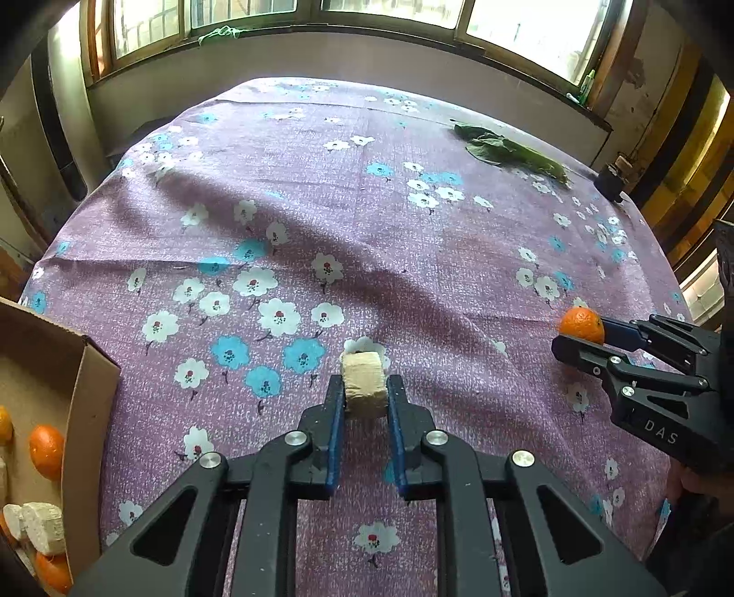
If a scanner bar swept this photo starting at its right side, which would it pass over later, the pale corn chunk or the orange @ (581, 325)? the pale corn chunk
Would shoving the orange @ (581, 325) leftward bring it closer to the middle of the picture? yes
